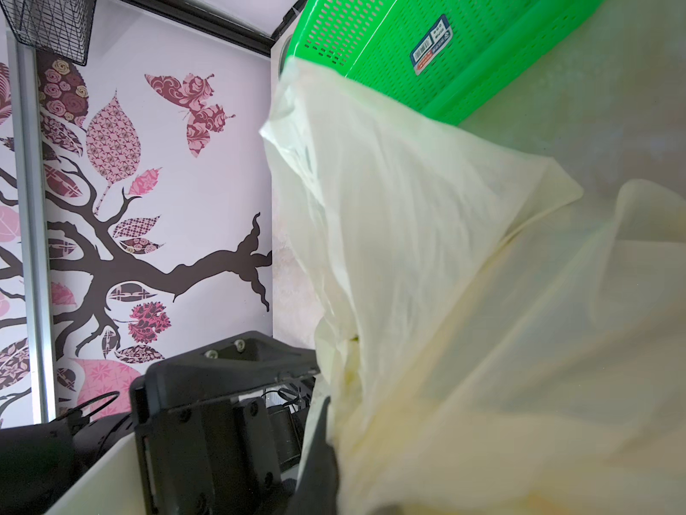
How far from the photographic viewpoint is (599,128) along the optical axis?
230mm

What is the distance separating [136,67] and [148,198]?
247 millimetres

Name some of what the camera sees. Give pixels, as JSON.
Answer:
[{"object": "film", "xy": [494, 312]}]

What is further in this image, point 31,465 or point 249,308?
point 249,308

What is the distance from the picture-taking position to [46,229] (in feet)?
1.701

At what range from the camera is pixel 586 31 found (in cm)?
23.3

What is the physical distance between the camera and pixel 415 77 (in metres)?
0.358

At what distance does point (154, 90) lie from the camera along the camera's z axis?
1.949ft

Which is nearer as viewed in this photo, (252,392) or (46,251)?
(252,392)

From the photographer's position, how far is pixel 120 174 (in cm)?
57.8

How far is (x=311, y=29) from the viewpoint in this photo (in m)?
0.394

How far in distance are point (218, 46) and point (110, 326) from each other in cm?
63.3

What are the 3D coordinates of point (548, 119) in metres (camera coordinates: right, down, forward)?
(0.184, -0.116, 0.256)

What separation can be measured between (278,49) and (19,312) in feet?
2.380

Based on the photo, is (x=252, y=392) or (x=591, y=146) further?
(x=591, y=146)

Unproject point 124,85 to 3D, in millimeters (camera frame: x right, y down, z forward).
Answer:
(-440, -323, 563)

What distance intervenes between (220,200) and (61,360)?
0.427 meters

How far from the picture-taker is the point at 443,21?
0.325 meters
